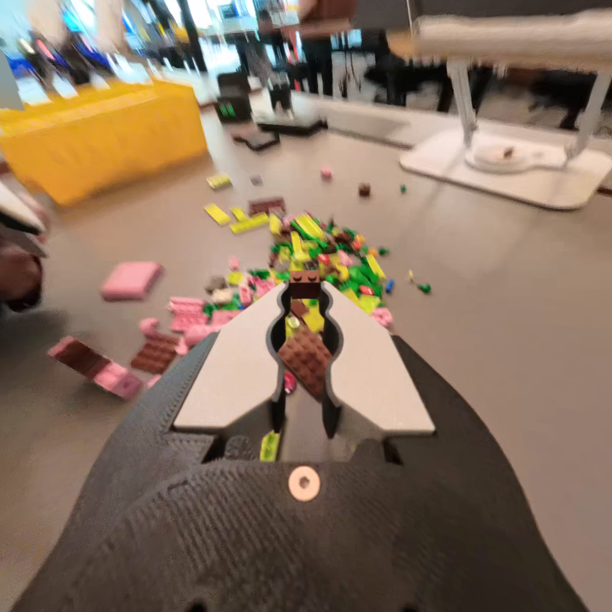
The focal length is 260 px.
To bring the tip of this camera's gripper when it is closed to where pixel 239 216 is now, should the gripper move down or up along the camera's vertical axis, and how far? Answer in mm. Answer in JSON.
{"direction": "up", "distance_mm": 98}

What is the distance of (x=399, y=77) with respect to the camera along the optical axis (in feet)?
5.022

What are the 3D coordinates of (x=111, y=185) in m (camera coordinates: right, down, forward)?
(-0.328, -0.202, 0.433)

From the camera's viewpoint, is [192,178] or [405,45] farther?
[192,178]

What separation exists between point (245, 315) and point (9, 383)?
9.70 inches

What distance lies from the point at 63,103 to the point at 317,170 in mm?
494

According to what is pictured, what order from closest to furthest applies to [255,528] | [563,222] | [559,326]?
[255,528]
[559,326]
[563,222]

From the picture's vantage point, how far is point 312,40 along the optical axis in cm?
185.1

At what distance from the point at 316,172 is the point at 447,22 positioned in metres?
0.203

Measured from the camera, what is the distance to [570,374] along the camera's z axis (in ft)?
0.557

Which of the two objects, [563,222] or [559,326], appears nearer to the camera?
[559,326]

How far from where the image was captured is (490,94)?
2731 millimetres

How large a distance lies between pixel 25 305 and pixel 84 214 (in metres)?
0.211

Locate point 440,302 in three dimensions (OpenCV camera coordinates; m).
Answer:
(0.114, -0.003, 0.218)

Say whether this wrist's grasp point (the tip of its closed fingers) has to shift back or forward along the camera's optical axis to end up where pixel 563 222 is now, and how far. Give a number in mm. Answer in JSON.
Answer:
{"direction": "forward", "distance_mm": 114}

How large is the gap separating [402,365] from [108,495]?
3.09 inches

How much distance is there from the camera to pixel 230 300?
9.24 inches

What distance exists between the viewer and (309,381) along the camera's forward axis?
0.586 feet

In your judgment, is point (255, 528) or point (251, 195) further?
point (251, 195)

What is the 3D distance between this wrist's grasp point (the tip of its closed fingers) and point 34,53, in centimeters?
147.3

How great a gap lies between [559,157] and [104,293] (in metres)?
0.567

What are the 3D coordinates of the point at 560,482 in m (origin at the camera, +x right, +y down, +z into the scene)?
(0.135, 0.093, 0.136)

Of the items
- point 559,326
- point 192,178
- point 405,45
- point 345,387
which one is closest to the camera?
point 345,387

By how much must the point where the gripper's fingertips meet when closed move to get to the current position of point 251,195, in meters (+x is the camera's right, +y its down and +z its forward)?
(-0.078, -0.146, 0.219)

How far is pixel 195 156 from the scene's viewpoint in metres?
0.488

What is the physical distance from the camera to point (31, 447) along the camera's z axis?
0.174 m

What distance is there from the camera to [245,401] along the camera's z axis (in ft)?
0.228
